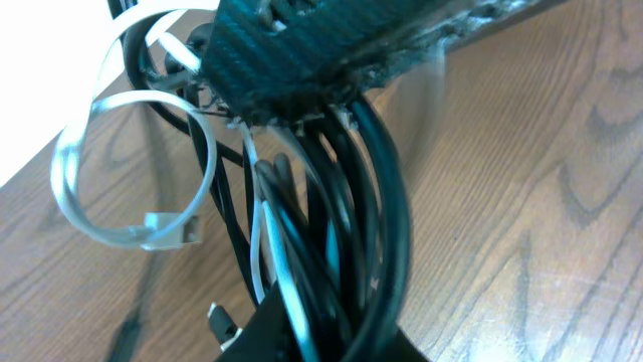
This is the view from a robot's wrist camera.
### Is it point (x=544, y=273) or point (x=67, y=84) that's closer to the camera? Tell me briefly.
Point (x=544, y=273), by the look of it.

### need distance point (x=67, y=84) to point (x=620, y=98)
Measure in centimeters. Tell me briefly.
I get 63.7 cm.

### Next, the distance between point (x=480, y=59) and point (x=544, y=273). Measure in centimeters. Tell me briefly.
Best guess: 24.1 cm.

### How far into the scene is point (x=92, y=265), counting from the camera, in centimeters? Tell me briefly.
34.4 cm or so.

### What is the distance between the camera and point (x=407, y=110), in centimeters? Tell me briefly.
It's 36.5 cm away.

